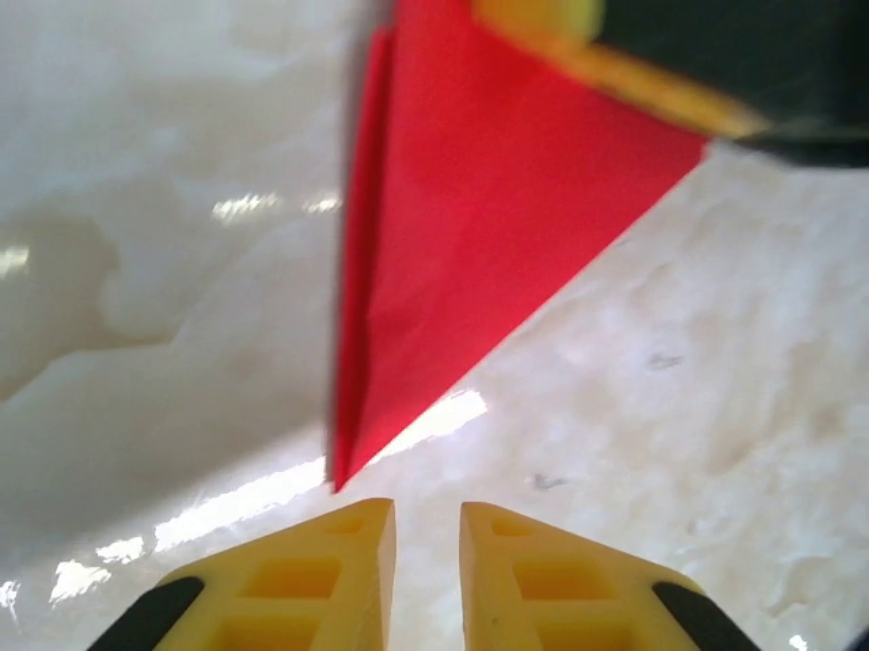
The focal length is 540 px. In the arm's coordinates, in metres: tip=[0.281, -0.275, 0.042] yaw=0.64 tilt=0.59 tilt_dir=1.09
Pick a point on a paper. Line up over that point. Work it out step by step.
Paper: pixel (462, 231)
Spot straight below the gripper: (361, 460)
Offset right in the image ≈ 0.025 m
Offset up in the image ≈ 0.050 m
Image right, in the arm's axes = (cos(yaw), sin(yaw)) = (cos(0.64), sin(0.64)) = (0.802, 0.597)
Image up, in the arm's axes = (-sin(yaw), cos(yaw)) = (-0.597, 0.802)
Move = offset right · image right + offset up · image up = 0.025 · (0.802, 0.597) + 0.050 · (-0.597, 0.802) = (-0.010, 0.055) m
Goal = tip + move = (0.281, -0.275) + (-0.010, 0.055) = (0.271, -0.220) m
Distance to move = √((-0.010)² + 0.055²) = 0.056 m
Already lined up (within 0.02 m)? 0.056 ≥ 0.02, so no
